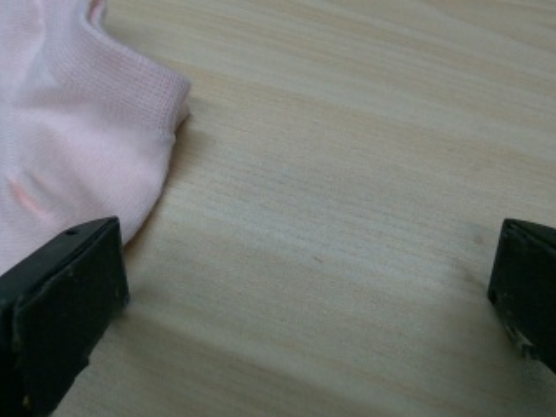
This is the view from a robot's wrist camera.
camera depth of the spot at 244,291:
99 mm
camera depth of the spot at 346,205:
108 mm
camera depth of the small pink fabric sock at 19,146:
116 mm
